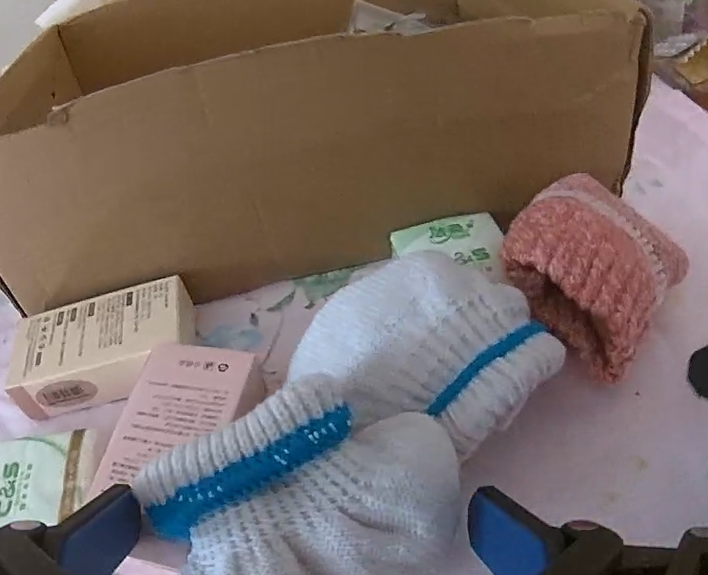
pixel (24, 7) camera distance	1074 mm
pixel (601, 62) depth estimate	197 mm
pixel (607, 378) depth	180 mm
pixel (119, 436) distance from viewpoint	164 mm
